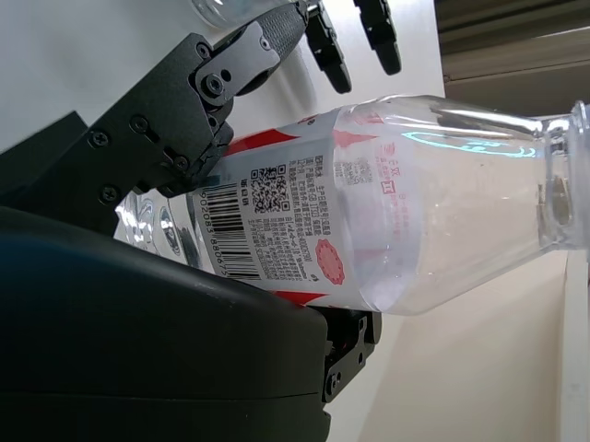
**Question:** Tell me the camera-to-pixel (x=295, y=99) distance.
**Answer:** Roughly 38.8 centimeters

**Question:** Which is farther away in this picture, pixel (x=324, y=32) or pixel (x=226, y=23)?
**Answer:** Pixel (x=324, y=32)

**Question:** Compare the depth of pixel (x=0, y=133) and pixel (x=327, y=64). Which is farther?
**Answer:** Pixel (x=327, y=64)

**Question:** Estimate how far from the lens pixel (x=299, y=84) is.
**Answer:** Roughly 39.0 centimeters

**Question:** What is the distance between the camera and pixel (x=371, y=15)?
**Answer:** Roughly 34.3 centimeters

